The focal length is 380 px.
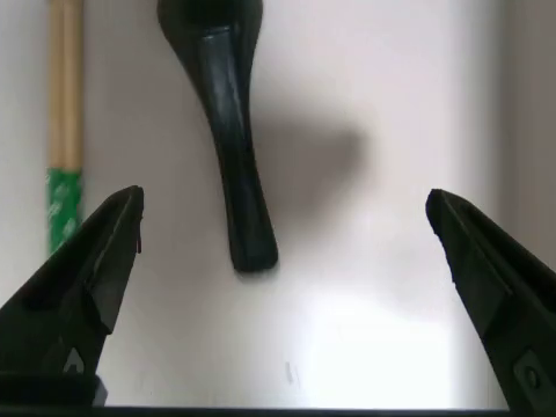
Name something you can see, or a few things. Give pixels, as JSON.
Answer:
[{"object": "black spoon", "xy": [227, 139]}]

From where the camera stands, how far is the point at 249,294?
20.2cm

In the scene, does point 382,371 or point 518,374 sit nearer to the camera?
point 518,374

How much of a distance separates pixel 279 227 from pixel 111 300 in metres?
0.11

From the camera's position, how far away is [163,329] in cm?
19.9

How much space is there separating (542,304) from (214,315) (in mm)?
154

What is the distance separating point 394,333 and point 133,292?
14.1 cm

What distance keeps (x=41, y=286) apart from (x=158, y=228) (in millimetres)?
115

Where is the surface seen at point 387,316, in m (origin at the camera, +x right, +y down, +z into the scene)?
(0.058, 0.058, 0.207)

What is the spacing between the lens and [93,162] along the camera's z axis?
7.33 inches

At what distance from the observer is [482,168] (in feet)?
0.63

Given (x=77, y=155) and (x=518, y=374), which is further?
(x=77, y=155)

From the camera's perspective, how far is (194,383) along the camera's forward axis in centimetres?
20.2

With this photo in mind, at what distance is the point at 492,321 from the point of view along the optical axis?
95mm

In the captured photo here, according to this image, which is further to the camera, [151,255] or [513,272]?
[151,255]

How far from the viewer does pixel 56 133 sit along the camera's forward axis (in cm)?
17.8

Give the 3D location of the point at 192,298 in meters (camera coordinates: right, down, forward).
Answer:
(-0.046, 0.048, 0.199)

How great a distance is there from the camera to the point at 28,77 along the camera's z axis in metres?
0.18
